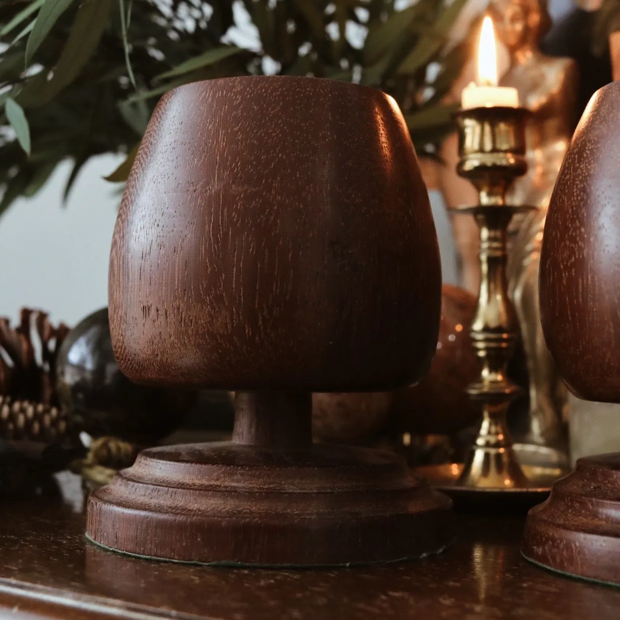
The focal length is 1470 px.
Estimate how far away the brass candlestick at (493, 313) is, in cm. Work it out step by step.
Edge pixels: (461, 111), (500, 499)
Physical size: about 14.0 cm
Apparent size = sqrt((500 - 461)^2 + (499 - 111)^2) = 390 px
Depth = focal length * physical size / apparent size = 1470 * 14.0 / 390 = 52.8 cm
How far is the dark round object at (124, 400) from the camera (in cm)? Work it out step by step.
Edge pixels: (69, 331), (173, 432)
Physical size: about 5.6 cm
Apparent size = sqrt((173 - 69)^2 + (432 - 331)^2) = 145 px
Depth = focal length * physical size / apparent size = 1470 * 5.6 / 145 = 56.8 cm
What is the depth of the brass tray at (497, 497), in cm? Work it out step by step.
Edge pixels: (416, 470), (562, 474)
Physical size: about 5.0 cm
Apparent size = sqrt((562 - 416)^2 + (474 - 470)^2) = 146 px
Depth = focal length * physical size / apparent size = 1470 * 5.0 / 146 = 50.3 cm
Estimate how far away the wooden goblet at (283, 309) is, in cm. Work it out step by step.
Edge pixels: (267, 76), (267, 567)
Physical size: about 14.0 cm
Apparent size = 567 - 76 = 491 px
Depth = focal length * physical size / apparent size = 1470 * 14.0 / 491 = 41.9 cm
